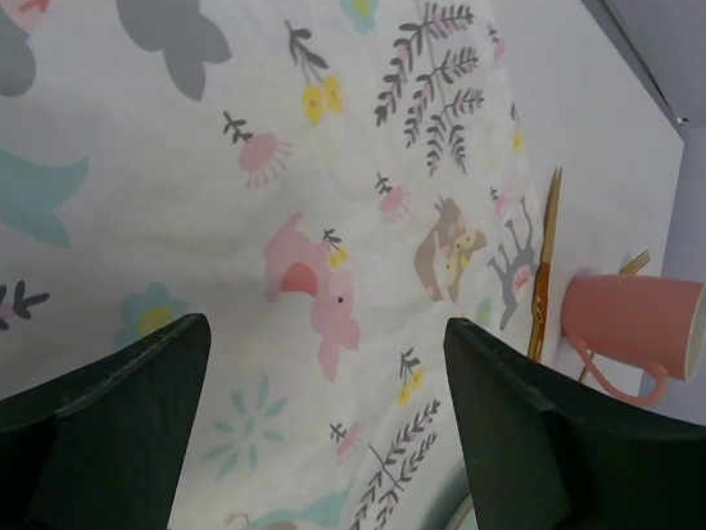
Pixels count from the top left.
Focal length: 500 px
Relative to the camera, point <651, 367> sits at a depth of 41 cm.
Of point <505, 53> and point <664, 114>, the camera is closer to point <505, 53>.
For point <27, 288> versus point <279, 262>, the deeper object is point <279, 262>.
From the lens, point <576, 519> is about 7 cm away.
